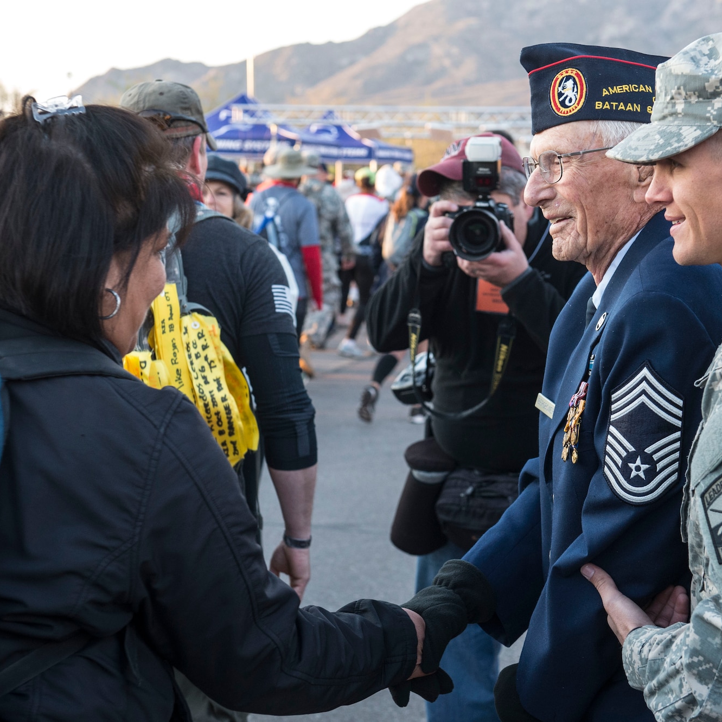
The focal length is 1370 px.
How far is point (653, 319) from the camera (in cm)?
165.1
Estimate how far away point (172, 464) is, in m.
1.499
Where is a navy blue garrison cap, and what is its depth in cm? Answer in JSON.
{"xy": [588, 83], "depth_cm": 187.9}
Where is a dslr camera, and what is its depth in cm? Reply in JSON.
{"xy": [484, 209], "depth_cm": 234.3}
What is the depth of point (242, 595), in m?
1.552
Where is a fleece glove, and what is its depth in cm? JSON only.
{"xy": [445, 624], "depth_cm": 184.7}
